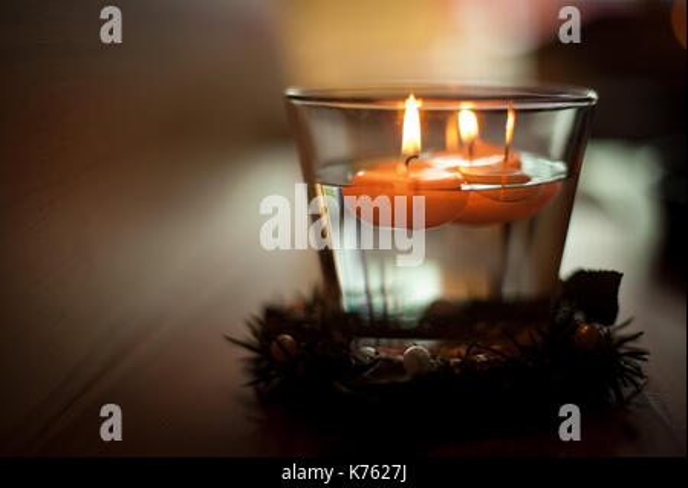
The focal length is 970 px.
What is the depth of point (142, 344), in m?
0.41
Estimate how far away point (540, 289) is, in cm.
36.6
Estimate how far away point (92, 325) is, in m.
0.37
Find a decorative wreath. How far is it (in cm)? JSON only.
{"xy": [457, 378], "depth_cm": 33.6}
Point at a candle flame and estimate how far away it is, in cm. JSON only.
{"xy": [412, 127], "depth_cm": 34.6}
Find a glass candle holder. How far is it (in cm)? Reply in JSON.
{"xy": [442, 205], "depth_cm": 34.3}
